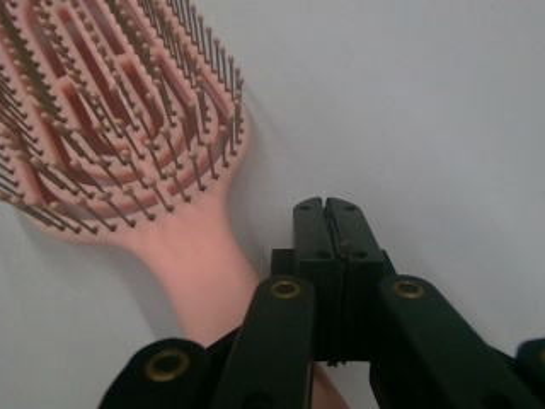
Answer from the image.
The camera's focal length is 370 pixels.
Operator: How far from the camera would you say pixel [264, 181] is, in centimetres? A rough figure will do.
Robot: I'd estimate 12 centimetres.
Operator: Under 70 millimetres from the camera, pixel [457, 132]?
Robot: Nope
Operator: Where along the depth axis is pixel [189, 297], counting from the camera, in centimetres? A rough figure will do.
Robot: Maybe 8 centimetres.
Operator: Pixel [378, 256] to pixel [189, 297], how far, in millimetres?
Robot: Around 42 millimetres, point to point.
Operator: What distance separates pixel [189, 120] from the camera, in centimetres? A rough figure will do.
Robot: I'd estimate 11 centimetres.
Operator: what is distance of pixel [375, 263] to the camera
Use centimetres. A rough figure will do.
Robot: 7 centimetres or so.
